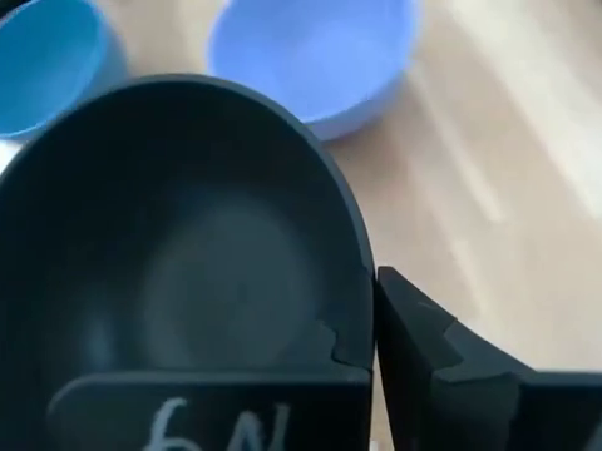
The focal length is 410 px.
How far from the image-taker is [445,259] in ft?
0.909

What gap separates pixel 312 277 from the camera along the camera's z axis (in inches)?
5.68

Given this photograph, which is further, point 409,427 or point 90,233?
point 90,233

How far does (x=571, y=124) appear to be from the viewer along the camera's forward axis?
279 millimetres

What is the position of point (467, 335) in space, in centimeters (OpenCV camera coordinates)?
(2.8, 1.9, 6.8)

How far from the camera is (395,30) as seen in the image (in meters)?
0.297

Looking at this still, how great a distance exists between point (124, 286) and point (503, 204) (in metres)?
0.242

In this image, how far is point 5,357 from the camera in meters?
0.143

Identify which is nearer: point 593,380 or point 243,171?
point 593,380

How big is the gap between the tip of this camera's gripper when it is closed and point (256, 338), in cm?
5.9

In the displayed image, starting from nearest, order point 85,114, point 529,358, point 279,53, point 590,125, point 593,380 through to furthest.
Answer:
point 593,380 → point 85,114 → point 529,358 → point 590,125 → point 279,53

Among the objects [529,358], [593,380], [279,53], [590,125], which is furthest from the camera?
[279,53]

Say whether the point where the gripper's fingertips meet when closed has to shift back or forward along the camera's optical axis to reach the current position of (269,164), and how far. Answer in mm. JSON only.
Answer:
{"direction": "forward", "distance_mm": 33}

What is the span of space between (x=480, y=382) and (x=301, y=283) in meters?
0.105

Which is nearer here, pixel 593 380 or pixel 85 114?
pixel 593 380

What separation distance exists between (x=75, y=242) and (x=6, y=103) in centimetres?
34.0

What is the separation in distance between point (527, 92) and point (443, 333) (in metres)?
0.297

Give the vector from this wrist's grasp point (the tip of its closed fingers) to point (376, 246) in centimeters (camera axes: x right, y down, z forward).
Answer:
(3.9, -0.3, 18.6)

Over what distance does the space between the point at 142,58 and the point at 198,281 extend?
35.9 cm

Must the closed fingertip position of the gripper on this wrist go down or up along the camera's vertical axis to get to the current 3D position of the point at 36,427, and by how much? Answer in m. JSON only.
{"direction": "down", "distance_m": 0.049}

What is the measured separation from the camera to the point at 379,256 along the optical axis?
11.49 inches

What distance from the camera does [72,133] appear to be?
0.472ft

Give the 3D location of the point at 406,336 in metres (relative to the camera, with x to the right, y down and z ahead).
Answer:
(0.018, 0.019, 0.068)

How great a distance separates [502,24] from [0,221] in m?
0.359

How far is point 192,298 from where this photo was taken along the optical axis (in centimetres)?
16.1

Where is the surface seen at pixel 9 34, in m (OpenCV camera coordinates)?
(-0.277, -0.182, 0.401)

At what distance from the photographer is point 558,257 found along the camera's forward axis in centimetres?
25.5
